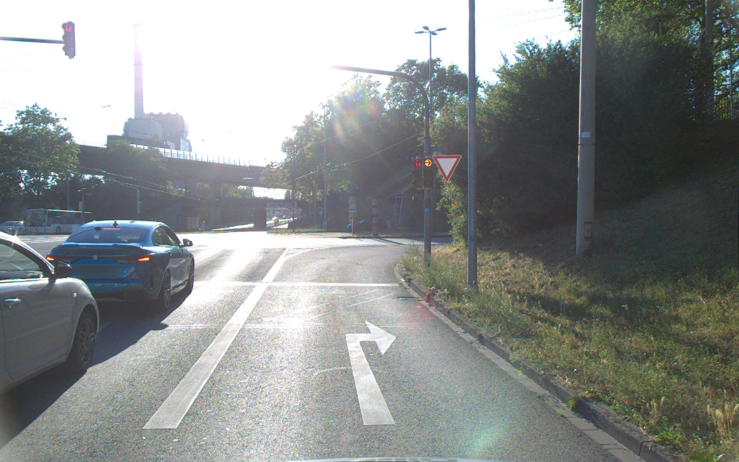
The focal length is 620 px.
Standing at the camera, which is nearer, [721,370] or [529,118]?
[721,370]

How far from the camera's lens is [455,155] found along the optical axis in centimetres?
1780

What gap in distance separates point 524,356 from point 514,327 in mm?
1925

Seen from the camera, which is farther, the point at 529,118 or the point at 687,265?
the point at 529,118

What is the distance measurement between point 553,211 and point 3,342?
605 inches

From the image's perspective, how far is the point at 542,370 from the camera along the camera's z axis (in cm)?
615

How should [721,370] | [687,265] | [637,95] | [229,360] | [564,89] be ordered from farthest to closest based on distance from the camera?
[564,89], [637,95], [687,265], [229,360], [721,370]

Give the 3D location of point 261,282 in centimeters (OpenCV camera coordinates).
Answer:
(-273, 127, 1494)

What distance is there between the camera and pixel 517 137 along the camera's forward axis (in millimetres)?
18128

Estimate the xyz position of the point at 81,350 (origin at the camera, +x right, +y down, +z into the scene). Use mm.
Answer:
(-2878, 1147, 6090)

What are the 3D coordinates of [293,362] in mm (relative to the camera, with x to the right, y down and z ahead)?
(-887, 1401, 6753)

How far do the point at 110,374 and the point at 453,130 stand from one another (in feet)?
58.9

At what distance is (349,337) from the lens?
27.1 feet

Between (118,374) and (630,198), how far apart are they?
13959 millimetres

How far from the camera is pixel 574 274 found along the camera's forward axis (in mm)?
11982

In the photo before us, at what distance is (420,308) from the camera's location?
10.8 m

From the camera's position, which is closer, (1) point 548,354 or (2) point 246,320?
(1) point 548,354

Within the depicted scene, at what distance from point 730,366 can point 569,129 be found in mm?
12828

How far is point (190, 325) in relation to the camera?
29.7ft

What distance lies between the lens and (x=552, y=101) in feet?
60.8

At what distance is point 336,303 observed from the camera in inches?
452

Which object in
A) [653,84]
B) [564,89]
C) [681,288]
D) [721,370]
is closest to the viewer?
[721,370]

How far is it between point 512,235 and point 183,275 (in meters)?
10.6
